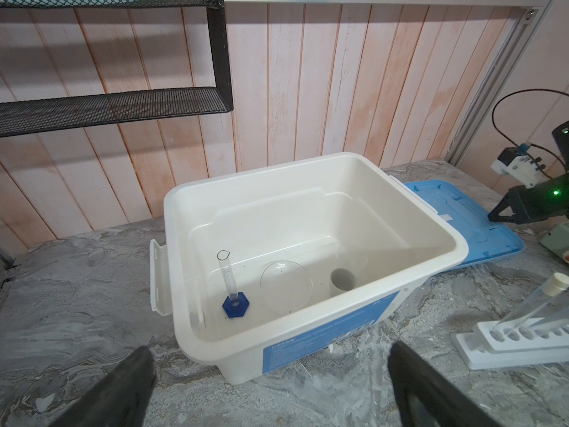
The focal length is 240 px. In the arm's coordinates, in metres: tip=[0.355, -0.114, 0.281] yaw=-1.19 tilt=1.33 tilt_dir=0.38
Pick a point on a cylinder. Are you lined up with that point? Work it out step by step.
Cylinder: pixel (223, 263)
Going straight down, the gripper lands: below the picture
Error right in the picture ≈ -0.056 m
Error up in the picture ≈ 0.164 m
Picture right, in the arm's axes = (cos(yaw), sin(yaw)) = (cos(-1.19), sin(-1.19)) = (0.372, -0.928)
Picture up, in the arm's axes = (-sin(yaw), cos(yaw)) = (0.928, 0.372)
Move = error right × picture right + error up × picture up = -0.056 × (0.372, -0.928) + 0.164 × (0.928, 0.372) = (0.131, 0.113) m
Goal = tip + move = (0.355, -0.114) + (0.131, 0.113) = (0.486, -0.001) m
Length of the move = √(0.131² + 0.113²) = 0.173 m
Lined up (within 0.02 m)? 0.173 ≥ 0.02, so no
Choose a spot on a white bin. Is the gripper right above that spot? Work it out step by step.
White bin: pixel (294, 211)
Going straight down, the gripper lands: below the picture
Error right in the picture ≈ 0.050 m
Error up in the picture ≈ 0.308 m
Picture right, in the arm's axes = (cos(yaw), sin(yaw)) = (cos(-1.19), sin(-1.19)) = (0.372, -0.928)
Picture up, in the arm's axes = (-sin(yaw), cos(yaw)) = (0.928, 0.372)
Move = error right × picture right + error up × picture up = 0.050 × (0.372, -0.928) + 0.308 × (0.928, 0.372) = (0.304, 0.068) m
Goal = tip + move = (0.355, -0.114) + (0.304, 0.068) = (0.659, -0.046) m
Length of the move = √(0.304² + 0.068²) = 0.312 m
Lined up (within 0.02 m)? 0.312 ≥ 0.02, so no
